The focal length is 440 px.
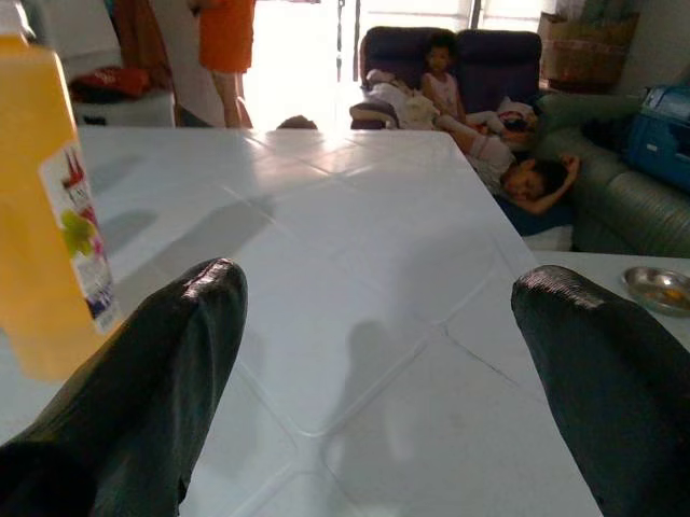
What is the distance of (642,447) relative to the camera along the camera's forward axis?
0.203 feet

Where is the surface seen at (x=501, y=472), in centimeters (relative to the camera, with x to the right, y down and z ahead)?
(7.0, 9.7, 19.0)

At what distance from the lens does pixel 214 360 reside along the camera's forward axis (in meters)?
0.082

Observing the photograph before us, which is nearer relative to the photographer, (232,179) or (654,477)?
(654,477)

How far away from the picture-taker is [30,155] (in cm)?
17.7

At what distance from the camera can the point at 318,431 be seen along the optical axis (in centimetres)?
20.7

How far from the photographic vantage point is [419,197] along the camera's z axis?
46.9 centimetres

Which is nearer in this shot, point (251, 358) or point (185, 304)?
point (185, 304)

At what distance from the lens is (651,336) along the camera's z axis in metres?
0.067

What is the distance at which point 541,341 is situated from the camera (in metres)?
0.089

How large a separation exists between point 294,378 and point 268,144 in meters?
0.459

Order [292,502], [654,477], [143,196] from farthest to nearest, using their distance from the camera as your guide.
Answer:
[143,196] > [292,502] > [654,477]

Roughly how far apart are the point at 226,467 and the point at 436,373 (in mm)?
118

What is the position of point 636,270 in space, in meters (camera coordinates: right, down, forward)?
(0.592, 0.038, 0.870)

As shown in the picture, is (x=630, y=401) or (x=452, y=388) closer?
(x=630, y=401)

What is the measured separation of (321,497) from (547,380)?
0.128 metres

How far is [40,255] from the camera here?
193 millimetres

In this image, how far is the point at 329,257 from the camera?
1.143ft

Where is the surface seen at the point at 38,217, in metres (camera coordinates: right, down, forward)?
(-0.131, -0.015, 0.186)

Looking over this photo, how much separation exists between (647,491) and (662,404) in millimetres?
14

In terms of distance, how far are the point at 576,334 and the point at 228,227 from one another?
0.346 m

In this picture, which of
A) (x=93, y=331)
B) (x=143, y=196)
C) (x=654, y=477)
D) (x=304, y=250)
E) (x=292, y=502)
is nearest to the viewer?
(x=654, y=477)

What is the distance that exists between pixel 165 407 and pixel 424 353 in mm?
209
